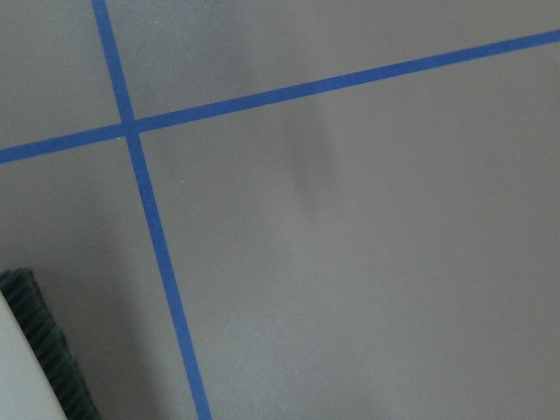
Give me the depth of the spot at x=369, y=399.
32.9cm

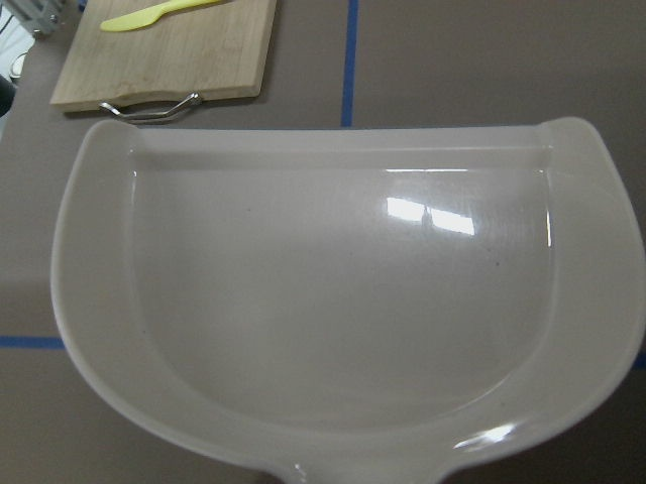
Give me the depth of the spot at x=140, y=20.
51.5cm

